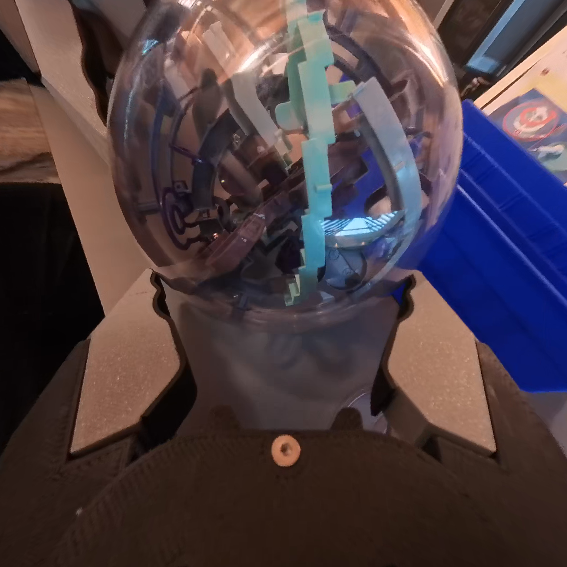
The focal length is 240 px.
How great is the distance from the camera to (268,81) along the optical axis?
0.069 m

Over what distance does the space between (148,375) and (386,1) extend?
5.02 inches

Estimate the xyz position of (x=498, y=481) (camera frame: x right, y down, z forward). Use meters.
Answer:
(0.043, 0.040, 0.049)

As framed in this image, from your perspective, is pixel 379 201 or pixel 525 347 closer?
pixel 379 201

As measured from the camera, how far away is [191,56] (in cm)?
7.3

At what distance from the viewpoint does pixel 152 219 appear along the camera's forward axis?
0.092 m

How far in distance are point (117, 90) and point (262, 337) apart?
0.143 m

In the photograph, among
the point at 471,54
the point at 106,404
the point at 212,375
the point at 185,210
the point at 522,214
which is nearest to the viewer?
the point at 106,404

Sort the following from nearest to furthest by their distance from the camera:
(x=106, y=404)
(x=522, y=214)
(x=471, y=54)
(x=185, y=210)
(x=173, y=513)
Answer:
(x=173, y=513)
(x=106, y=404)
(x=185, y=210)
(x=522, y=214)
(x=471, y=54)

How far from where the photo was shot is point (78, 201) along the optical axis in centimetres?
17.6

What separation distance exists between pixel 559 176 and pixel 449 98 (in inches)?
13.78

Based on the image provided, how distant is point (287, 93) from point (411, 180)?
0.045m

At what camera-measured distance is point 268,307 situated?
0.322 ft

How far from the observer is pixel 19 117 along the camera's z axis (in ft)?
3.529

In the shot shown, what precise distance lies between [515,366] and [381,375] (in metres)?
0.157

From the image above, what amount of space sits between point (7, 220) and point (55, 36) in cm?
29.0

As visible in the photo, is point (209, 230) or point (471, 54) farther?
point (471, 54)

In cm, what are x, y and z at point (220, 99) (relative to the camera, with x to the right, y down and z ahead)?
(-1.9, -5.5, 7.3)

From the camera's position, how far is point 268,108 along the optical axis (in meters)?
0.071

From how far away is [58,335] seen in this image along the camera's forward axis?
303mm

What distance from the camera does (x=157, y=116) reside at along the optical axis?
0.261ft

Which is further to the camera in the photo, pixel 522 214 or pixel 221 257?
pixel 522 214

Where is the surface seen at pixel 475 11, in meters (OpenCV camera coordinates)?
(1.180, -1.670, 1.497)
